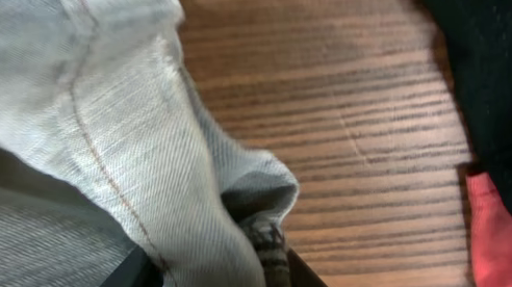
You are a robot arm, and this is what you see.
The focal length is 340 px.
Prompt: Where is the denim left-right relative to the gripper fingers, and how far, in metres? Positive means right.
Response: -0.054

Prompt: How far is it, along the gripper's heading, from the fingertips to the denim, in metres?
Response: 0.033

